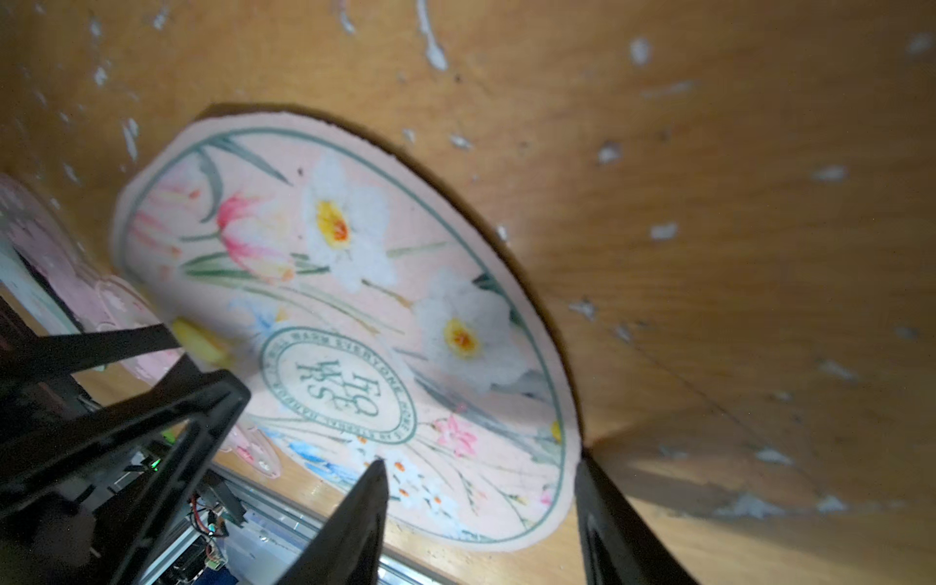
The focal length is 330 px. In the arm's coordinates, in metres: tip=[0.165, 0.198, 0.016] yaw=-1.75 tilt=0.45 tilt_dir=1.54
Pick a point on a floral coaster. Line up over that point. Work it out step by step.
Floral coaster: at (354, 303)
Going straight down, the gripper lands at: (489, 440)
Gap right in the image ≈ -0.046 m
Gap up in the image ≈ 0.036 m
Image right, in the arm's axes = (cos(yaw), sin(yaw)) = (cos(-1.75), sin(-1.75)) = (-0.178, -0.984)
Image up, in the arm's axes = (-sin(yaw), cos(yaw)) = (0.984, -0.178)
Move = gap right × image right + gap up × image up = -0.046 × (-0.178, -0.984) + 0.036 × (0.984, -0.178) = (0.044, 0.039) m
Target = tip + move = (0.165, 0.198) + (0.044, 0.039) = (0.209, 0.237) m
Length of the move = √(0.044² + 0.039²) = 0.059 m
Lined up already (within 0.02 m)? 0.059 ≥ 0.02, so no
